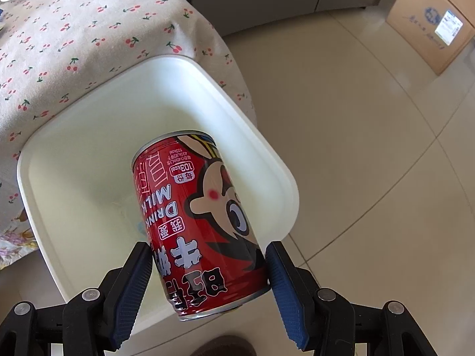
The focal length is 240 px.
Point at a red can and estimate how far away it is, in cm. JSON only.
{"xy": [208, 255], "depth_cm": 8.8}
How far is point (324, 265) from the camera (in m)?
0.419
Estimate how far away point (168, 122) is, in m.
0.325
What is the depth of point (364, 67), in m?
0.585
